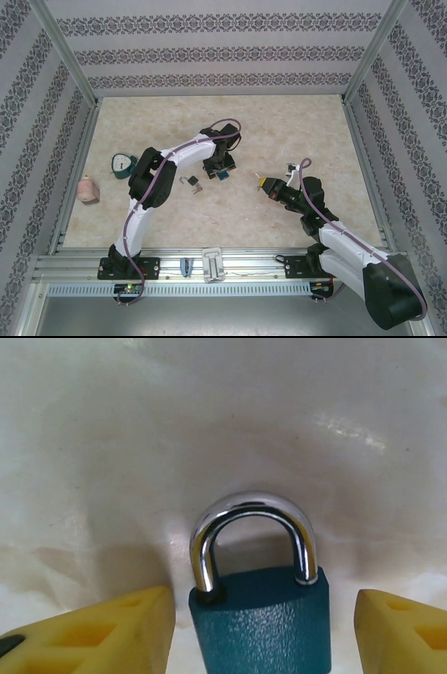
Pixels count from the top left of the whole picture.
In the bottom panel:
**Question:** The teal padlock at (259, 636): how do the jaws need to move on all three axes to get there in m? Answer in a sentence.
**Answer:** I can touch the teal padlock at (259, 636) with my fingertips by moving 0.001 metres to the left, 0.001 metres down and 0.010 metres back.

